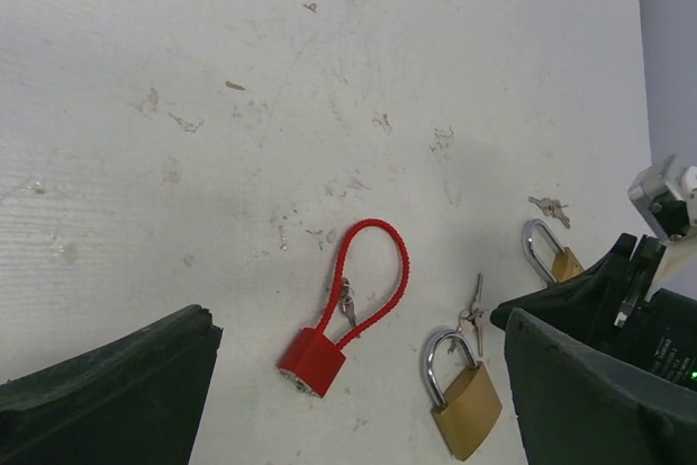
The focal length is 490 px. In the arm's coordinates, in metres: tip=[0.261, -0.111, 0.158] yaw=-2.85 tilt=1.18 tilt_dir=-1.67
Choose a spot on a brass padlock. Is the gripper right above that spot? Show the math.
Brass padlock: at (465, 410)
Spot straight below the gripper: (175, 320)
Gap right in the picture ≈ 0.233 m
Gap up in the picture ≈ -0.068 m
Picture right, in the arm's axes = (cos(yaw), sin(yaw)) = (cos(-2.85), sin(-2.85)) = (-0.958, -0.287)
Picture up, in the arm's axes = (-sin(yaw), cos(yaw)) = (0.287, -0.958)
Move = gap right × picture right + gap up × picture up = 0.233 × (-0.958, -0.287) + (-0.068) × (0.287, -0.958) = (-0.243, -0.002) m
Target = tip + move = (0.261, -0.111) + (-0.243, -0.002) = (0.018, -0.113) m
Distance to move = √((-0.243)² + (-0.002)²) = 0.243 m
Lined up (within 0.02 m)? 0.243 ≥ 0.02, so no
